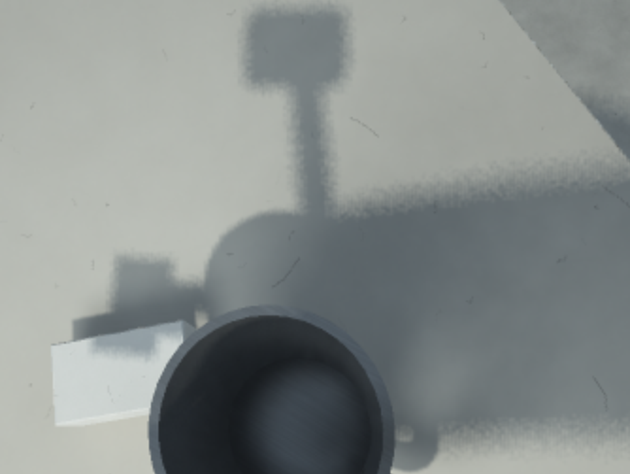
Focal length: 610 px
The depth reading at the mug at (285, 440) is 26 cm.
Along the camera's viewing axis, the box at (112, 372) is 25 cm out.
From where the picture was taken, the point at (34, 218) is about 30 cm away.
